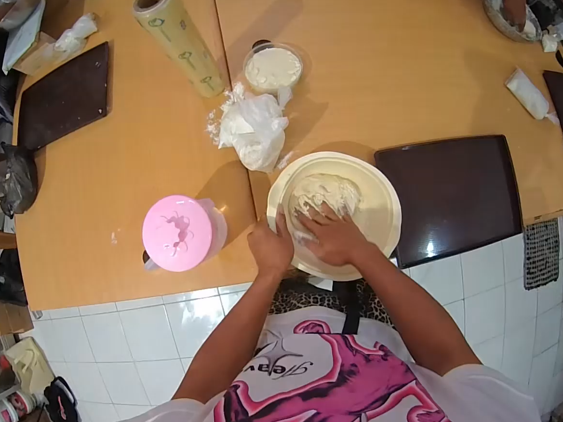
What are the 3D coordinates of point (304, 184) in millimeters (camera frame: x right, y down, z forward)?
(43, -51, 561)

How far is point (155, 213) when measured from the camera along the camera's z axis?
440 mm

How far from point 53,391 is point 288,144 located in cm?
209.1

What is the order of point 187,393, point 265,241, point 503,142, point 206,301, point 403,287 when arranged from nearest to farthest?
point 187,393, point 403,287, point 265,241, point 503,142, point 206,301

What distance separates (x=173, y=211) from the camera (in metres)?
0.437

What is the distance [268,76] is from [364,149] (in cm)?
24.6

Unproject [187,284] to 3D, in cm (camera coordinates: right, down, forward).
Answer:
(-19.6, 15.1, 58.0)

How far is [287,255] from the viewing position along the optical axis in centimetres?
48.0

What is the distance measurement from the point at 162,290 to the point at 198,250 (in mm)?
220

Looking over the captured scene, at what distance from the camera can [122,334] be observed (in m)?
1.312

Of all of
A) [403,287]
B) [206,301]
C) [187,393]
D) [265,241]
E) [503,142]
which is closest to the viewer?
[187,393]

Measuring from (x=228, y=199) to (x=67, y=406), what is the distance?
195.1 cm

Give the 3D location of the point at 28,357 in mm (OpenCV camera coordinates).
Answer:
(-1680, 919, 1229)

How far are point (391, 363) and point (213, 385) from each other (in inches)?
8.71

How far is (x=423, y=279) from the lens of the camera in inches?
50.42

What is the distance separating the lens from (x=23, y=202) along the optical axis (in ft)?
1.906

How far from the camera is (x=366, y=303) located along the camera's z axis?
55.7 centimetres

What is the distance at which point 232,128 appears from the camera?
0.546 m

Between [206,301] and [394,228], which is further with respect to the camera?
[206,301]

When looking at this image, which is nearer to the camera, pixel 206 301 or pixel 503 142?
pixel 503 142

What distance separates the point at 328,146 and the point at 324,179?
7.1cm

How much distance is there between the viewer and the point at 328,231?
0.508 m

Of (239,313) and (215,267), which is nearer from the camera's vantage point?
(239,313)
